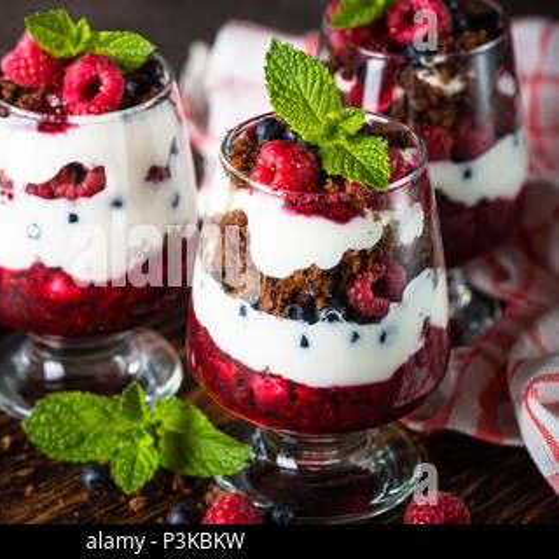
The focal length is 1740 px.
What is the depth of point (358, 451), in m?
0.583
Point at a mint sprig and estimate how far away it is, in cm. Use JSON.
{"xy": [131, 435], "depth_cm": 55.6}
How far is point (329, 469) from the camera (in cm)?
57.7
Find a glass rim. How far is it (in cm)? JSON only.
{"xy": [324, 194], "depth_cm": 50.0}
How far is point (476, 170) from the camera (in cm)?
61.1
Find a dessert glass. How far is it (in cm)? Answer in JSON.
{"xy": [317, 334], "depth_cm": 51.6}
